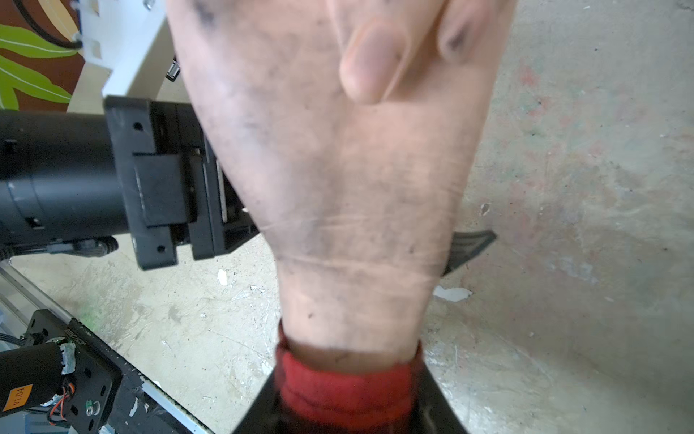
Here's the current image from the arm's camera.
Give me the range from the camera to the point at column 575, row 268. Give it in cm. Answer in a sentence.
From where the picture was taken, the point at column 575, row 268 is about 16.4 centimetres away.
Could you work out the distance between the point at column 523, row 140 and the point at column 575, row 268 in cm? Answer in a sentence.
Going straight from the point at column 523, row 140 to the point at column 575, row 268 covers 9.2 centimetres.
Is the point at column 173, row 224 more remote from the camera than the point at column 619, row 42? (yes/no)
no
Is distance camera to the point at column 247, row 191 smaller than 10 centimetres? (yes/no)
yes
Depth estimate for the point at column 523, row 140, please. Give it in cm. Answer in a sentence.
From the lens, the point at column 523, row 140 is about 18.7 centimetres away.
